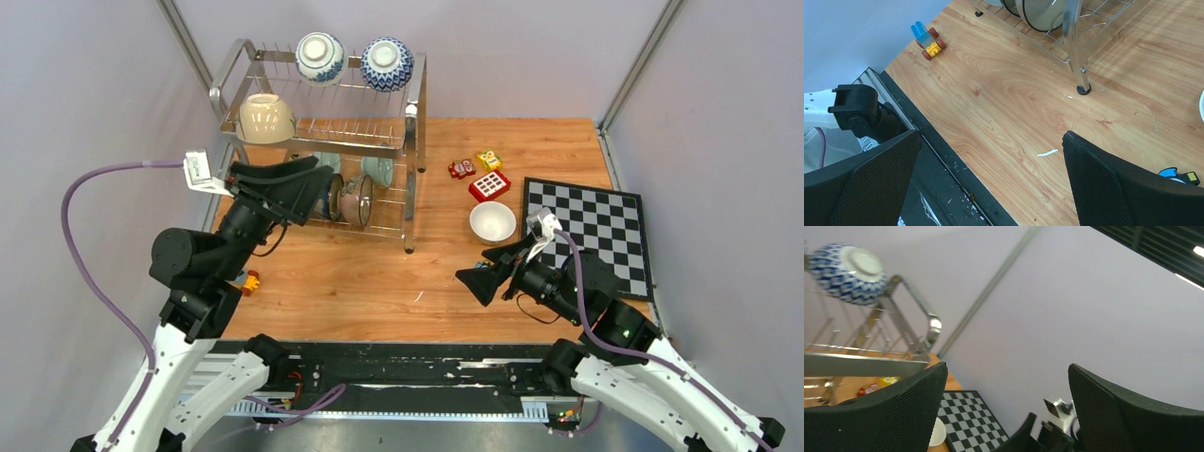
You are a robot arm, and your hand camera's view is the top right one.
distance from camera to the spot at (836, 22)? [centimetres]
65.9 centimetres.
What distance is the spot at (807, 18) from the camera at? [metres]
0.614 metres.
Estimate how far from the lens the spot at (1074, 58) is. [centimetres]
36.5 centimetres.
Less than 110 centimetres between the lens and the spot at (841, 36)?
Yes.
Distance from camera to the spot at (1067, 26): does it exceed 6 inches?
Yes.
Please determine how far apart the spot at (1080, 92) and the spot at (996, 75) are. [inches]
7.3 inches.
